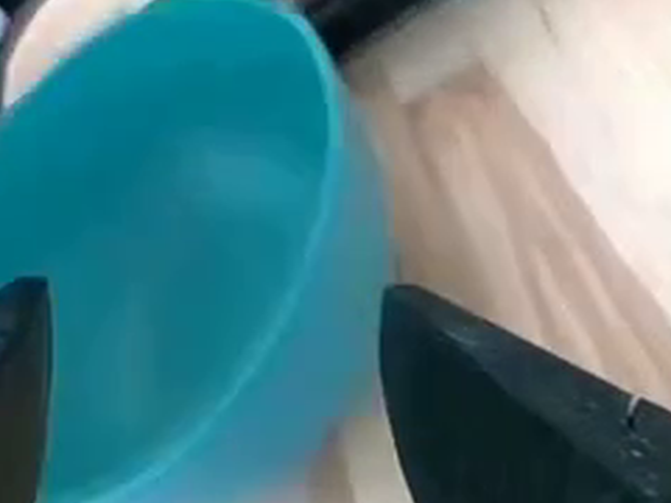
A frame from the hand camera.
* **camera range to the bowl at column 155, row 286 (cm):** 28.1
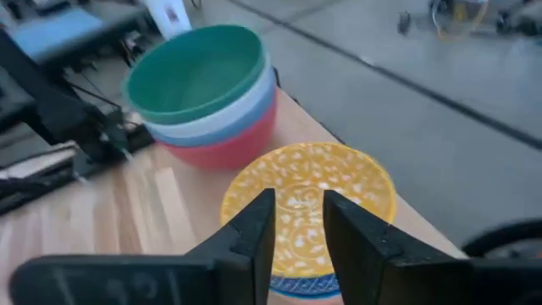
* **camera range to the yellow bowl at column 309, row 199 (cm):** 20.5
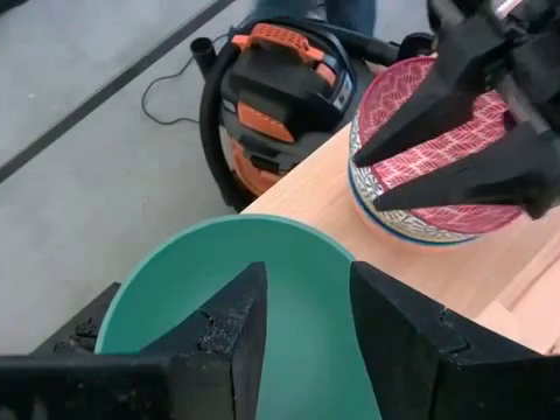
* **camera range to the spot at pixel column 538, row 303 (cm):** 42.9
